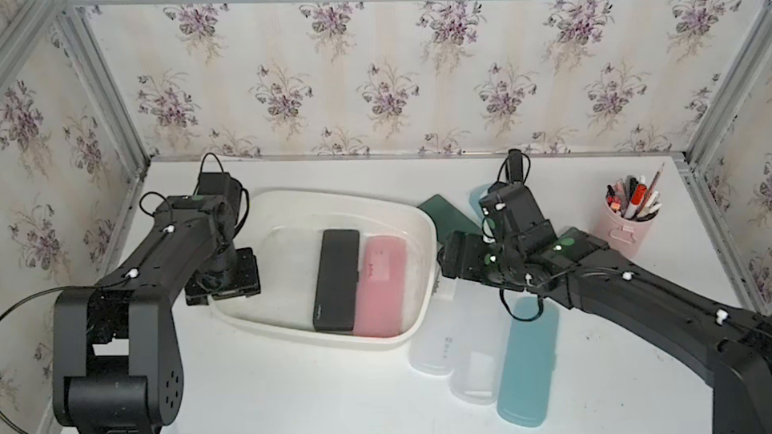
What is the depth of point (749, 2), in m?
1.018
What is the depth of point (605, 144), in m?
1.263
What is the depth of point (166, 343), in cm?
51.6
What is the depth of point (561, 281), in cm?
63.2
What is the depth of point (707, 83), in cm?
115.6
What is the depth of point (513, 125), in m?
1.223
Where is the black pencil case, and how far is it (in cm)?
(337, 278), 101.6 cm
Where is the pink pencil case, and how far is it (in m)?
(381, 270), 1.038 m
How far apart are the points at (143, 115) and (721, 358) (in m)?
1.088
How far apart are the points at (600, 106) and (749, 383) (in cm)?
83.7
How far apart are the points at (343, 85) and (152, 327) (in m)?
0.739
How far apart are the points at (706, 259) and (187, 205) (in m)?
0.917
